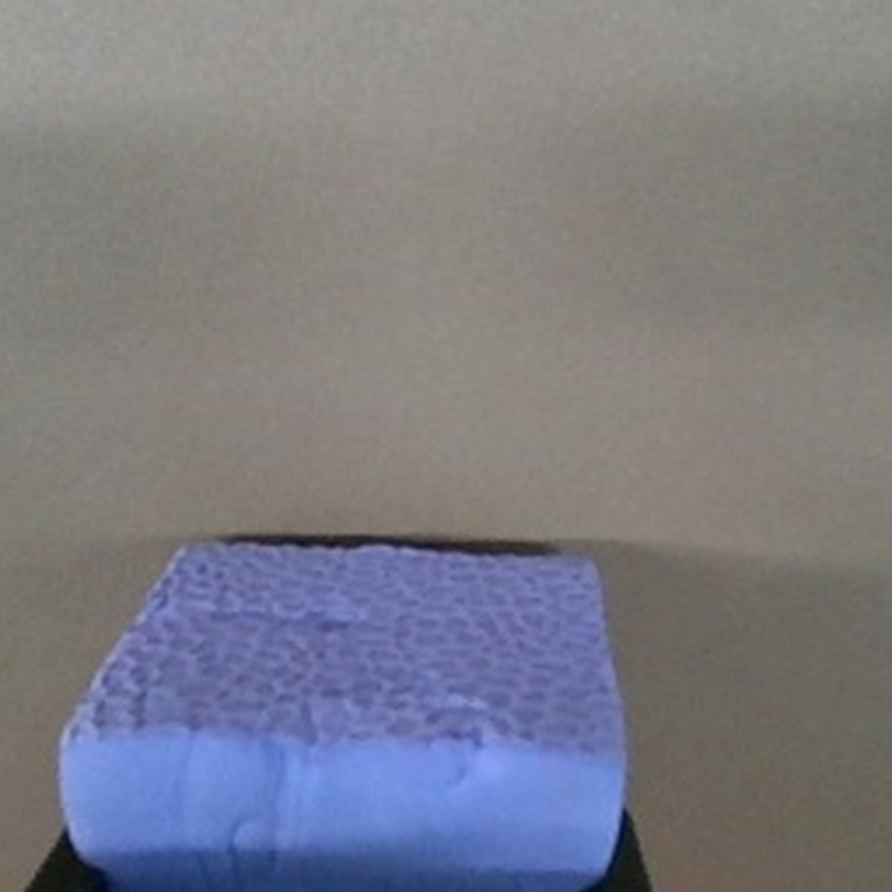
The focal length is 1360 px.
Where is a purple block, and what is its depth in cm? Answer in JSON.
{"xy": [344, 757], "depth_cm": 13.5}
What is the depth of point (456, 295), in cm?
18.1
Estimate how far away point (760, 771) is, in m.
0.203
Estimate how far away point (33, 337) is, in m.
0.182
